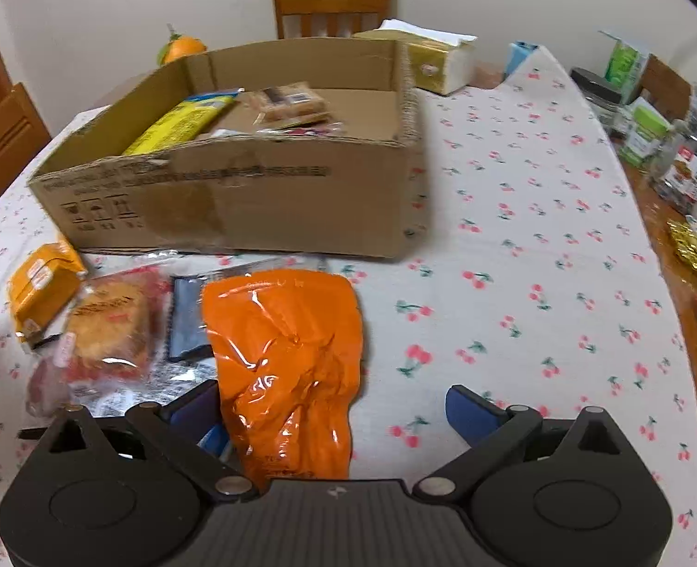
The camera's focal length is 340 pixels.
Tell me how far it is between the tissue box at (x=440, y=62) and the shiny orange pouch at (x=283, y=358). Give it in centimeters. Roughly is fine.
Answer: 36
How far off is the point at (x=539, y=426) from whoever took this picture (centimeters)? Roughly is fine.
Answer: 8
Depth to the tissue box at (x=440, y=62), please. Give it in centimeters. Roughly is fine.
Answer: 32
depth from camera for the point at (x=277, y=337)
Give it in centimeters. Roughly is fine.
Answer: 13
